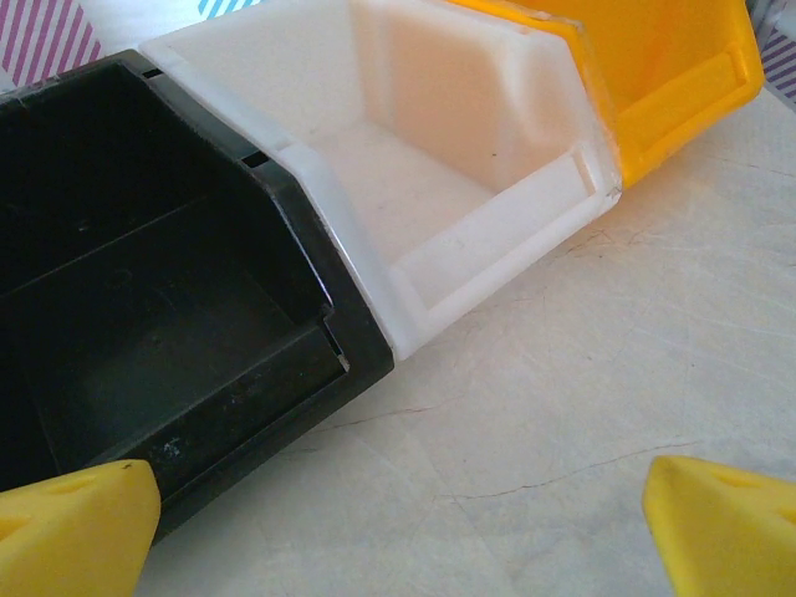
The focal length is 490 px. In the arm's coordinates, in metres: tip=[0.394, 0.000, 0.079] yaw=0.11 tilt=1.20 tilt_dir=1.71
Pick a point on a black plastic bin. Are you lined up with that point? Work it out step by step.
Black plastic bin: pixel (149, 311)
Spot straight below the gripper: (416, 573)
Error right in the image ≈ -0.116 m
Error up in the image ≈ 0.107 m
Image right, in the arm's axes = (cos(yaw), sin(yaw)) = (cos(0.11), sin(0.11)) = (0.994, 0.110)
Image up, in the arm's axes = (-sin(yaw), cos(yaw)) = (-0.110, 0.994)
Move = error right · image right + error up · image up = -0.116 · (0.994, 0.110) + 0.107 · (-0.110, 0.994) = (-0.127, 0.094) m
New position = tip + move = (0.394, 0.000) + (-0.127, 0.094) = (0.267, 0.094) m
Distance to move = √((-0.127)² + 0.094²) = 0.158 m
Lined up (within 0.02 m)? 0.158 ≥ 0.02, so no
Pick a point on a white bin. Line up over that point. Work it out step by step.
White bin: pixel (411, 187)
Spot straight below the gripper: (416, 573)
Error right in the image ≈ 0.003 m
Error up in the image ≈ 0.185 m
Image right, in the arm's axes = (cos(yaw), sin(yaw)) = (cos(0.11), sin(0.11)) = (0.994, 0.110)
Image up, in the arm's axes = (-sin(yaw), cos(yaw)) = (-0.110, 0.994)
Move = error right · image right + error up · image up = 0.003 · (0.994, 0.110) + 0.185 · (-0.110, 0.994) = (-0.017, 0.184) m
New position = tip + move = (0.394, 0.000) + (-0.017, 0.184) = (0.377, 0.184) m
Distance to move = √((-0.017)² + 0.184²) = 0.185 m
Lined up to begin with (within 0.02 m)? 0.185 ≥ 0.02, so no
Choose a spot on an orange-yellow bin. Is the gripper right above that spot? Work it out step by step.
Orange-yellow bin: pixel (659, 62)
Spot straight below the gripper: (416, 573)
Error right in the image ≈ 0.146 m
Error up in the image ≈ 0.244 m
Image right, in the arm's axes = (cos(yaw), sin(yaw)) = (cos(0.11), sin(0.11)) = (0.994, 0.110)
Image up, in the arm's axes = (-sin(yaw), cos(yaw)) = (-0.110, 0.994)
Move = error right · image right + error up · image up = 0.146 · (0.994, 0.110) + 0.244 · (-0.110, 0.994) = (0.118, 0.259) m
New position = tip + move = (0.394, 0.000) + (0.118, 0.259) = (0.512, 0.259) m
Distance to move = √(0.118² + 0.259²) = 0.285 m
Lined up (within 0.02 m)? 0.285 ≥ 0.02, so no
